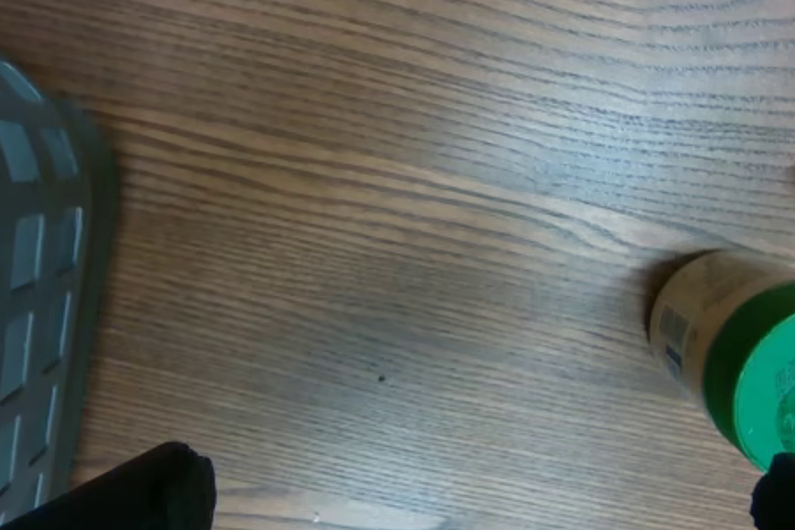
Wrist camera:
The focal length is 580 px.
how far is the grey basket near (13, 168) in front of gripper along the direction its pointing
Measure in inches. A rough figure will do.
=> 3
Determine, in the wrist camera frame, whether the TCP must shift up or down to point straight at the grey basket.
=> up
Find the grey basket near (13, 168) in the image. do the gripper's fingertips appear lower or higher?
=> lower
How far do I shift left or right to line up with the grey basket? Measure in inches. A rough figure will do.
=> left by 5
